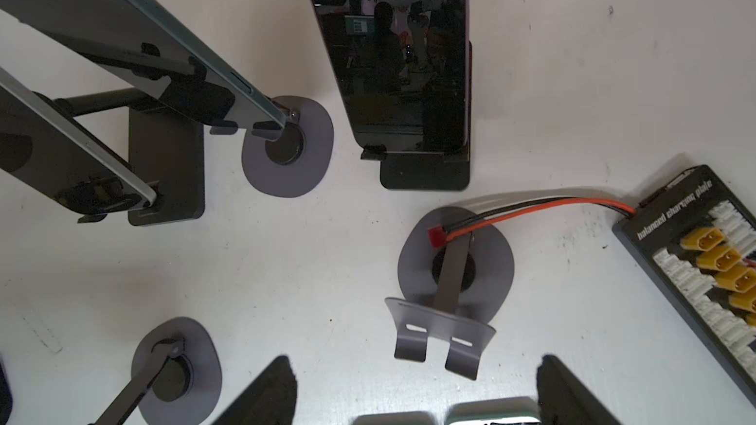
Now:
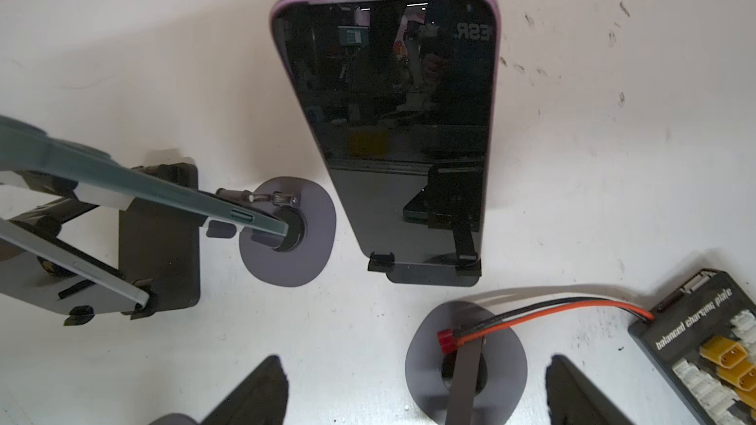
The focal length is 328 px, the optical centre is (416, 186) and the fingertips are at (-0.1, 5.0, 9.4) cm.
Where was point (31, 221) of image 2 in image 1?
[52, 99]
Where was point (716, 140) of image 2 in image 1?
[701, 48]
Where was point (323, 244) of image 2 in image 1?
[321, 159]
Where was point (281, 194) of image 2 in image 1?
[282, 106]
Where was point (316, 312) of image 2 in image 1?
[314, 221]
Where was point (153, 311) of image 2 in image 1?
[160, 213]
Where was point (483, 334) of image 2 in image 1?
[471, 230]
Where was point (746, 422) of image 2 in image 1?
[723, 306]
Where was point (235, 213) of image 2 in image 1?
[235, 77]
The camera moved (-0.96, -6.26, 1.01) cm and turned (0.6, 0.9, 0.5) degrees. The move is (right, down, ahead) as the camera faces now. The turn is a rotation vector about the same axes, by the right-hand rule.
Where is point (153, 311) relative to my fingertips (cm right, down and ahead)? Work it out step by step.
In image 1: (160, 213)
Lens distortion: small
Corrected for the turn = (160, 213) rotated by (-0.6, -0.9, -0.5) degrees = (152, 219)
Parallax in y = 219 - 311 = -92 px
Pixels from centre = 219 - 186 = 33 px
Depth = (focal length * move down - pixels from centre * move ahead) / parallax = (328 * (-6.26) - 33 * 1.01) / (-92) = (-2053.28 - 33.33) / (-92) = -2086.61 / (-92) = 22.7 cm
Right of the camera ~ -18.3 cm
Down from the camera ~ 8.1 cm
From the fingertips = (right, down, depth) - fingertips = (-18.3, 8.1, 22.7) - (-0.1, 5.0, 9.4) = (-18.2, 3.1, 13.3) cm
Between the fingers? no
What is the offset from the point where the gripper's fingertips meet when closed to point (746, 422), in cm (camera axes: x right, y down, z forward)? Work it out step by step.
In image 1: (723, 306)
Lens distortion: small
Corrected for the turn = (723, 306) rotated by (-0.6, -0.9, -0.5) degrees = (716, 306)
Parallax in y = 306 - 422 = -116 px
Pixels from centre = 306 - 186 = 120 px
Depth = (focal length * move down - pixels from centre * move ahead) / parallax = (328 * (-6.26) - 120 * 1.01) / (-116) = (-2053.28 - 121.2) / (-116) = -2174.48 / (-116) = 18.7 cm
Right of the camera ~ 18.8 cm
Down from the camera ~ 12.7 cm
From the fingertips = (right, down, depth) - fingertips = (18.8, 12.7, 18.7) - (-0.1, 5.0, 9.4) = (18.9, 7.7, 9.3) cm
Between the fingers? no
